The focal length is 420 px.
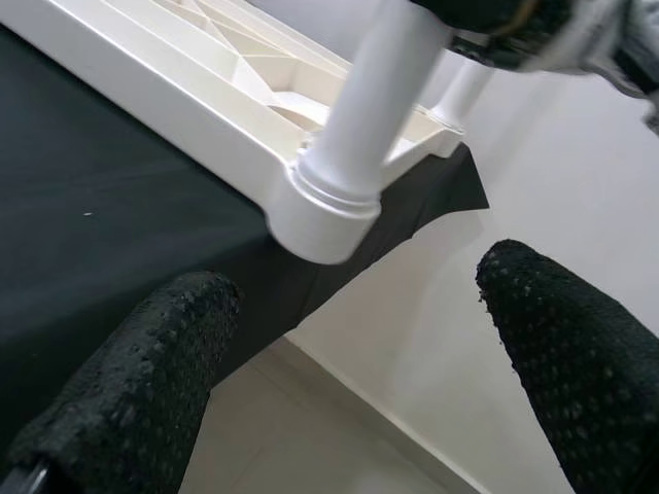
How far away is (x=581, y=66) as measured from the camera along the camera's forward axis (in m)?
0.26

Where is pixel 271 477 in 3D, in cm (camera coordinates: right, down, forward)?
(-11.7, 44.6, 80.8)

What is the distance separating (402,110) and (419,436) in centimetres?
86.0

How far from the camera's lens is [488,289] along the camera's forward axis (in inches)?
3.75

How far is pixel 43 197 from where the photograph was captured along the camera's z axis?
0.19m

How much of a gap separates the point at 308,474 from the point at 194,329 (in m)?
0.88

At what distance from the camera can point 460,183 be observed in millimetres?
654

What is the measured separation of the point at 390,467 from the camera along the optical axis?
3.016ft

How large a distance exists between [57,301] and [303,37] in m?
0.52

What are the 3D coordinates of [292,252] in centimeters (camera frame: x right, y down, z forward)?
(-2.3, 0.4, 24.9)

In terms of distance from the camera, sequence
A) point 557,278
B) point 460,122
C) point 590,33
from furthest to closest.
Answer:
point 460,122
point 590,33
point 557,278

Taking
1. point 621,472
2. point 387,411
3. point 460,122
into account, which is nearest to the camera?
point 621,472

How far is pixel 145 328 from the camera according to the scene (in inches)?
2.68

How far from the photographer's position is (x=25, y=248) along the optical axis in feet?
0.53

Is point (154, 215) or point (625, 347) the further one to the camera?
point (154, 215)

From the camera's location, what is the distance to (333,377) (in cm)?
94.8

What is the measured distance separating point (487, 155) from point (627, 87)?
0.43 m

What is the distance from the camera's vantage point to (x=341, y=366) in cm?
93.9

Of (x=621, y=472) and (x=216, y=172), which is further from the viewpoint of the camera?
(x=216, y=172)

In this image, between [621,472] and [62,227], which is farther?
[62,227]

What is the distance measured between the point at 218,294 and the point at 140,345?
0.03 m

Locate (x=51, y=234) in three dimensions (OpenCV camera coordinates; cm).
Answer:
(-11.6, -0.5, 17.3)

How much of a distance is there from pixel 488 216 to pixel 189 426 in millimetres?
693
